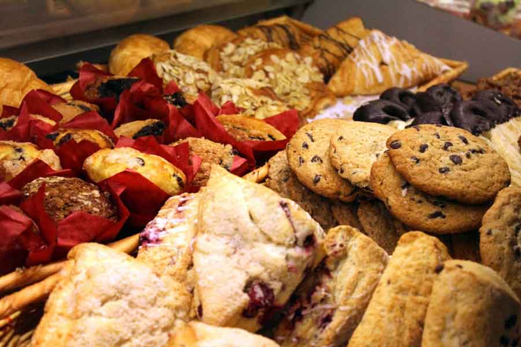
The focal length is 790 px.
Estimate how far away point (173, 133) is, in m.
0.792
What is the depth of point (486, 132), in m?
0.761
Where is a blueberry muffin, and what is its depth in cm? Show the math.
Pixel: (135, 163)
Edges: (87, 158), (185, 178)
Size in the image = √((185 - 87)² + (178 - 158)²) = 100 px
Physical size ≈ 8.6 cm
Distance from the camera = focal length × physical size / size in the image = 790 × 8.6 / 100 = 67.9 cm
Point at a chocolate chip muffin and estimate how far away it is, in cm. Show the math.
Pixel: (72, 198)
Edges: (23, 187), (117, 209)
Size in the image = √((117 - 23)² + (209 - 187)²) = 97 px
Physical size ≈ 7.9 cm
Distance from the camera = focal length × physical size / size in the image = 790 × 7.9 / 97 = 64.3 cm
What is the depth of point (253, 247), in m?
0.540
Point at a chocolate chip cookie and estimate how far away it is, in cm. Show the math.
Pixel: (448, 162)
Edges: (388, 143), (509, 183)
Size in the image = √((509 - 388)² + (183 - 143)²) = 127 px
Physical size ≈ 9.9 cm
Distance from the camera = focal length × physical size / size in the image = 790 × 9.9 / 127 = 61.6 cm
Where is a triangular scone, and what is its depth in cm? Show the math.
Pixel: (250, 251)
Edges: (243, 327), (256, 184)
Size in the image = √((256 - 243)² + (327 - 184)²) = 144 px
Physical size ≈ 9.9 cm
Distance from the camera = focal length × physical size / size in the image = 790 × 9.9 / 144 = 54.3 cm
